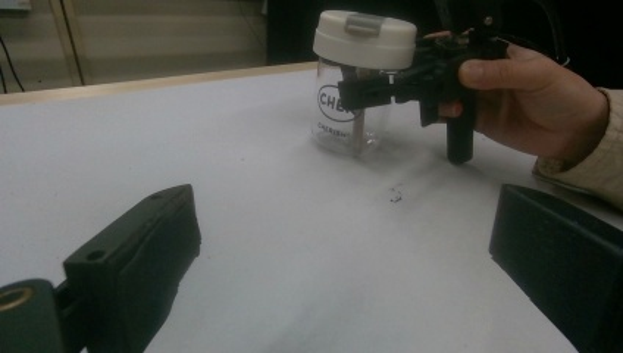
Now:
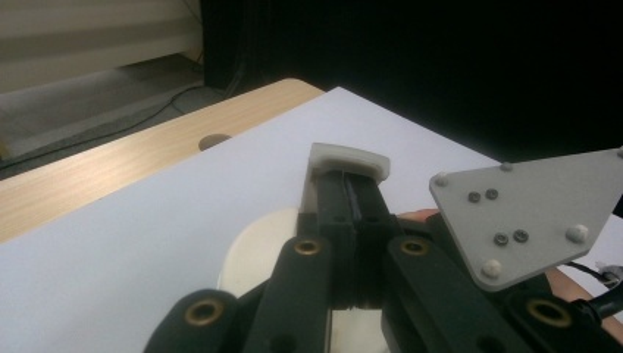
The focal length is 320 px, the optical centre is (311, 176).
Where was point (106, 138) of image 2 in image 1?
hidden
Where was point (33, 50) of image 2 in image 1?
[138, 67]
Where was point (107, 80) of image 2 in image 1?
hidden
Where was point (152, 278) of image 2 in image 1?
[254, 109]
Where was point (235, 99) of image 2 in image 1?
[302, 63]
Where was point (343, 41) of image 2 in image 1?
hidden
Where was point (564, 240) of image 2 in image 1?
out of view
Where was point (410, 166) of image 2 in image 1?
hidden
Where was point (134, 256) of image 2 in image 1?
[242, 101]
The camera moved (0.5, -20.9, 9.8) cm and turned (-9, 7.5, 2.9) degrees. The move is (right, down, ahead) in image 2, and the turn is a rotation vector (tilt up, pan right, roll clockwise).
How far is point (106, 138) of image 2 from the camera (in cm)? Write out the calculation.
Same point in image 1: hidden, so can't triangulate
Estimated depth ≈ 140.0 cm
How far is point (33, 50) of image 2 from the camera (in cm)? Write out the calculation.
Same point in image 1: (138, 67)
Lens distortion: small
Corrected for the turn = (138, 67) rotated by (9, -7.5, -2.9) degrees = (56, 6)
Shift in y = 6 - 50 = -44 px
Pixels from centre = 6 - 176 = -170 px
Depth = (focal length · move down - pixels from centre · move ahead) / shift = (320 · (-20.9) - (-170) · 9.8) / (-44) = (-6688 - (-1666)) / (-44) = -5022 / (-44) = 114.1 cm
